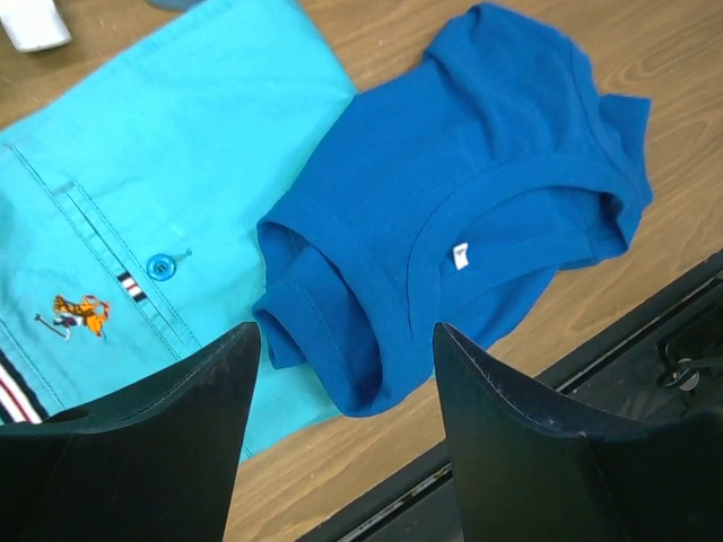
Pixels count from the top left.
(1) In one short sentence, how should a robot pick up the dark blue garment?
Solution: Pinch a fold of the fabric firmly and lift it slowly so it doesn't drag the garment beneath it.
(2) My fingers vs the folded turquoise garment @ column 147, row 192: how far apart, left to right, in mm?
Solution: left 122
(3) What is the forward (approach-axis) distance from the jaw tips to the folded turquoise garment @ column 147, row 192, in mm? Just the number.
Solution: 124
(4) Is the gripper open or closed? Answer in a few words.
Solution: It is open.
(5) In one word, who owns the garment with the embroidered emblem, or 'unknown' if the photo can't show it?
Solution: Unknown
